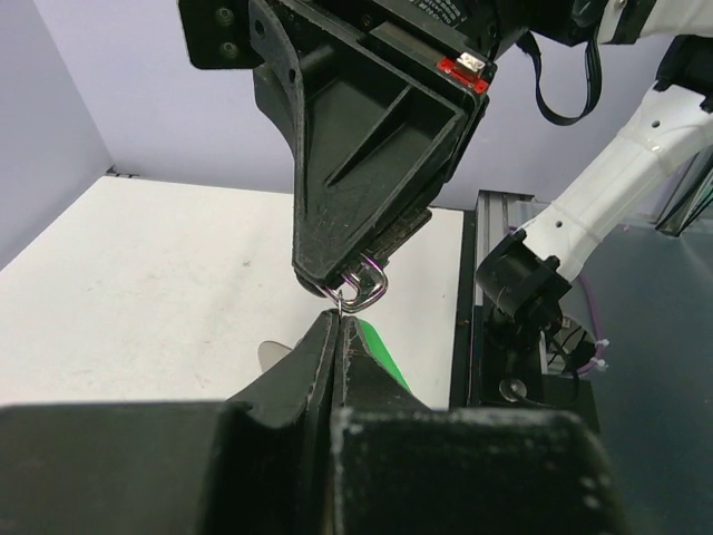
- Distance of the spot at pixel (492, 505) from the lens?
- 1.2 inches
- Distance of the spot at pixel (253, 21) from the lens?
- 7.0 inches
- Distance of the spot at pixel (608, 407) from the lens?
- 19.2 inches
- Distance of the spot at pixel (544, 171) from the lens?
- 28.1 inches
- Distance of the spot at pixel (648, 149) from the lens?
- 15.5 inches
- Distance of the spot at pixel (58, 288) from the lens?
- 25.6 inches
